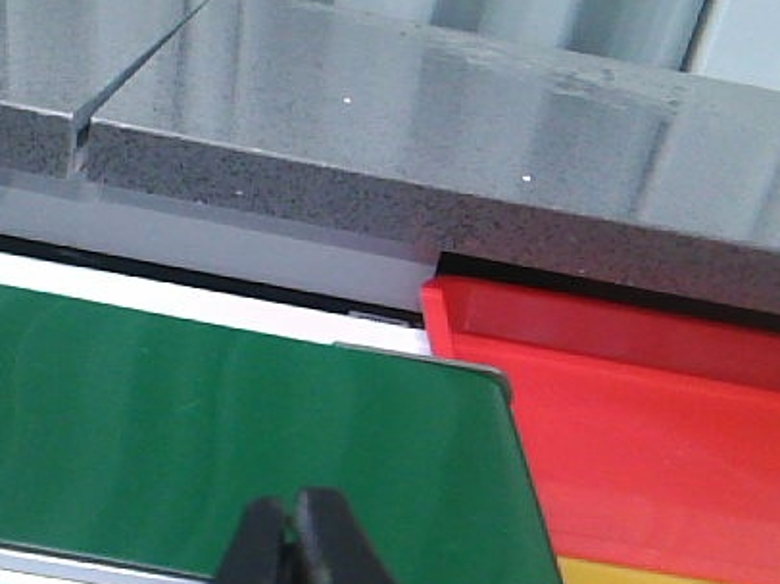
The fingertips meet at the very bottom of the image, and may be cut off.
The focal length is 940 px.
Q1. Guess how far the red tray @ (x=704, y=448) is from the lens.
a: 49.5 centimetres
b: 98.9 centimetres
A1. a

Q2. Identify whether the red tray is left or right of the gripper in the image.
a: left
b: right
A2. b

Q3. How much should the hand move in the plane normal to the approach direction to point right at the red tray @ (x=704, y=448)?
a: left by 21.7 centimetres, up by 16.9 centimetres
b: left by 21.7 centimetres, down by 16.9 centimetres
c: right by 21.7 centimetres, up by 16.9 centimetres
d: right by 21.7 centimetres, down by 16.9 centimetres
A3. d

